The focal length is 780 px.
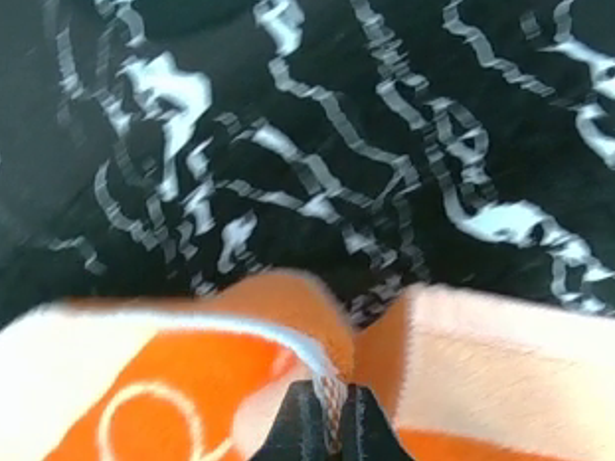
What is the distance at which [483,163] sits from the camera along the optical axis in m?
0.284

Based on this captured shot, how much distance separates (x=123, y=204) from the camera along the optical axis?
1.052ft

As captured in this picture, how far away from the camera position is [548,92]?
280 millimetres

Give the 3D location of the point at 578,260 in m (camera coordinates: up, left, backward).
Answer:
(-0.011, -0.098, -0.274)

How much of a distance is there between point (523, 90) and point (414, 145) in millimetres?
44

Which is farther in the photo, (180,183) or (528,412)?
(180,183)

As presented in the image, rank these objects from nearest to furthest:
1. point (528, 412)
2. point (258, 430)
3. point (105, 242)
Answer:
point (528, 412), point (258, 430), point (105, 242)

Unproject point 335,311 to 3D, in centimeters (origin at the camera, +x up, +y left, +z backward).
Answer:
(-3.1, -1.1, -29.3)

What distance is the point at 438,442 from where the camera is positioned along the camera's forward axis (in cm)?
28.2

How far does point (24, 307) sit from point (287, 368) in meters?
0.118

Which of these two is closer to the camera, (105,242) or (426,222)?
(426,222)

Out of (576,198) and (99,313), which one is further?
(99,313)

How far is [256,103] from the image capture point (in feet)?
1.010

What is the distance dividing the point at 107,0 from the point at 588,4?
18.7 cm

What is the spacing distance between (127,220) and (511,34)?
0.165 m

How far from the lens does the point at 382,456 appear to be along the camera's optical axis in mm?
103

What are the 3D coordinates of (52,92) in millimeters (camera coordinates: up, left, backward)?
(56, 105, -331)

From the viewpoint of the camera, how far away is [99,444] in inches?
12.44

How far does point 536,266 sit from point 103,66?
0.190 m

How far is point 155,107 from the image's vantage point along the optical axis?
1.045 feet

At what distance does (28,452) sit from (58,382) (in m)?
0.034

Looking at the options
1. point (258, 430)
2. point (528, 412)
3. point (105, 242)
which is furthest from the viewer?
point (105, 242)

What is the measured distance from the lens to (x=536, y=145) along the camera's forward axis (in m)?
0.280
